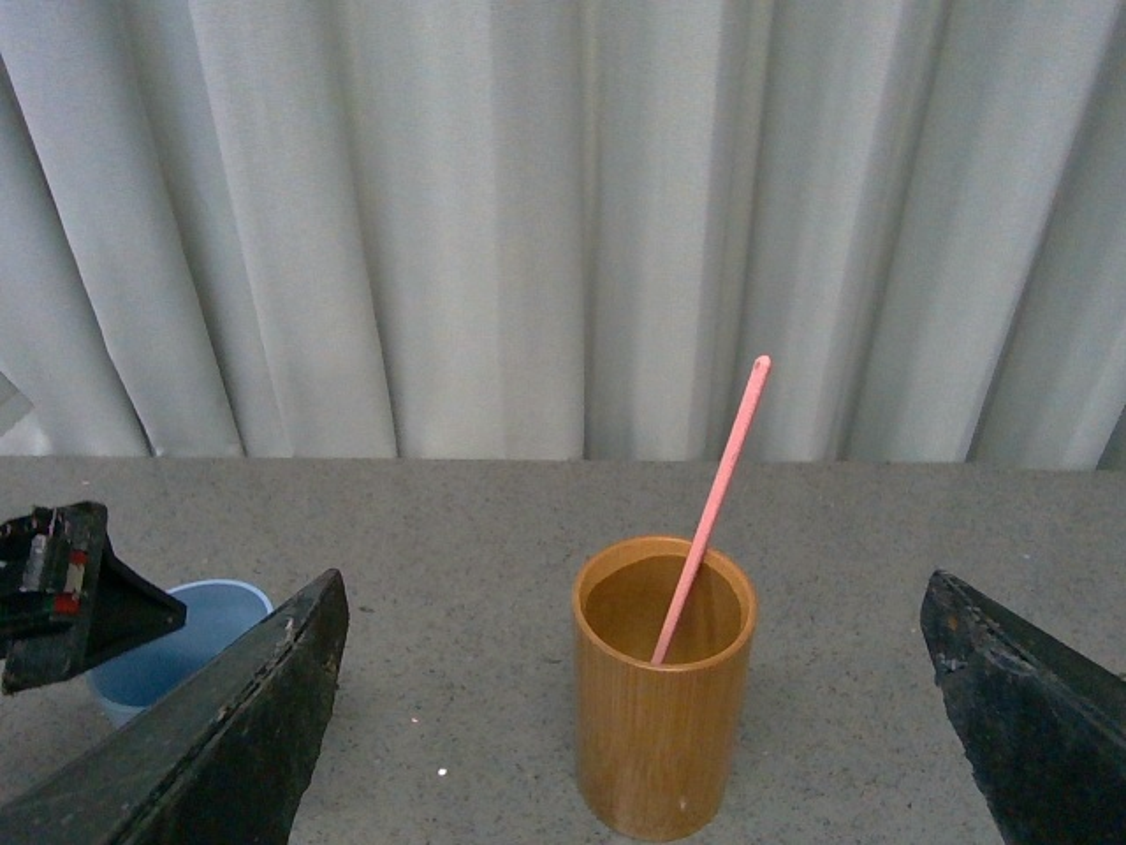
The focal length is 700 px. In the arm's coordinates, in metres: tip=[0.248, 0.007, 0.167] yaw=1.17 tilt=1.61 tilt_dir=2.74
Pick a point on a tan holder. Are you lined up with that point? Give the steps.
Tan holder: at (667, 696)
Where the gripper would land, going straight down: below the picture
Gap right in the picture ≈ 0.029 m
Gap up in the picture ≈ 0.122 m
Picture right, in the arm's axes = (cos(yaw), sin(yaw)) = (cos(1.17), sin(1.17)) = (0.390, 0.921)
Picture up, in the arm's axes = (-sin(yaw), cos(yaw)) = (-0.921, 0.390)
Move = gap right · picture right + gap up · picture up = 0.029 · (0.390, 0.921) + 0.122 · (-0.921, 0.390) = (-0.101, 0.074) m
Target = tip + move = (0.248, 0.007) + (-0.101, 0.074) = (0.147, 0.081) m
Length of the move = √((-0.101)² + 0.074²) = 0.125 m
Lined up (within 0.02 m)? 0.125 ≥ 0.02, so no
